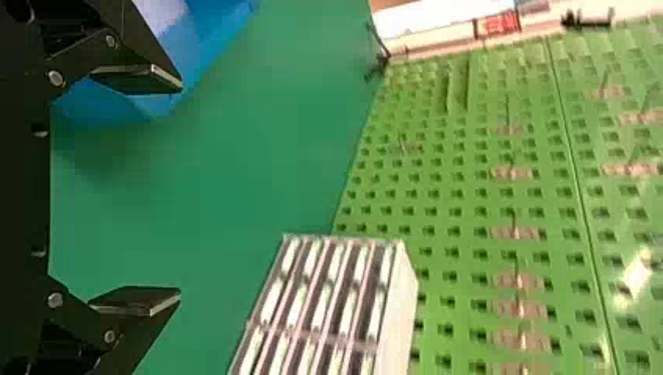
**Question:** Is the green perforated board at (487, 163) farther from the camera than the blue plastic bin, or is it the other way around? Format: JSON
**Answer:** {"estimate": "green perforated board"}

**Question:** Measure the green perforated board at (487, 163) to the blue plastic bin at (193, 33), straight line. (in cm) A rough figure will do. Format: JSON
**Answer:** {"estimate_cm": 65}

